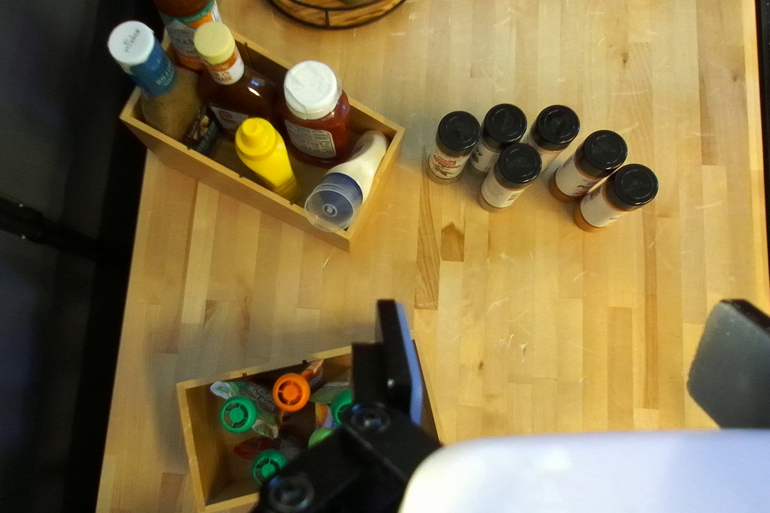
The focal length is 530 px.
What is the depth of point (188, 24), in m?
0.500
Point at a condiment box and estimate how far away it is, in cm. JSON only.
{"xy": [218, 168], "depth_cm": 57.0}
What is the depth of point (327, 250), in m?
0.651
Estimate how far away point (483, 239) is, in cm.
64.3
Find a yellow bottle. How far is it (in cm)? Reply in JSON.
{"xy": [262, 151], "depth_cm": 52.3}
